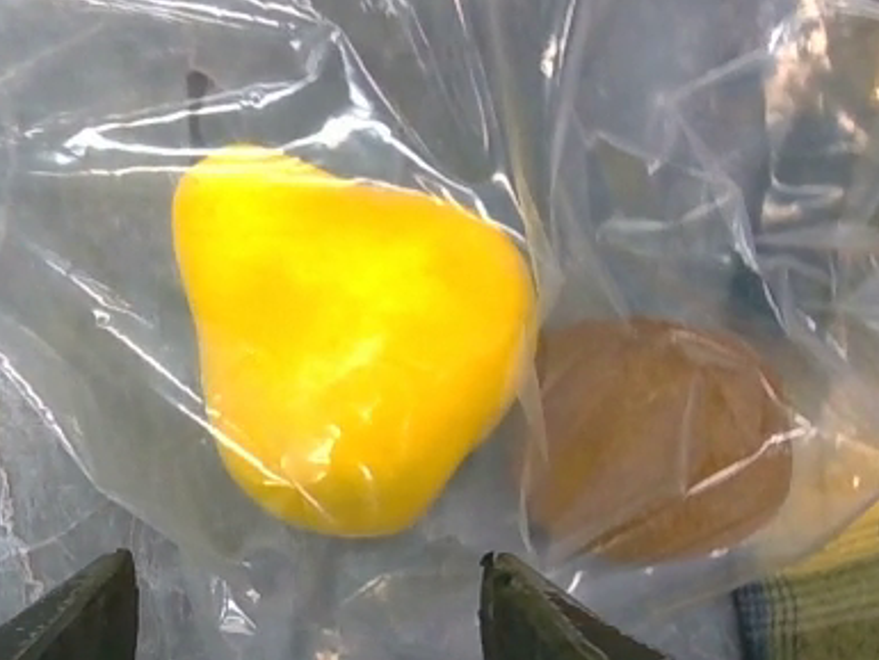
**Question:** How far off is the brown fruit from the hand's fingertips in cm?
**Answer:** 14.0 cm

**Question:** Give the horizontal offset in the image from the fingertips to the yellow pear. Use cm.
**Answer:** right 1.2 cm

**Question:** How much farther forward along the gripper's axis is the yellow pear than the fingertips in cm?
**Answer:** 5.2 cm

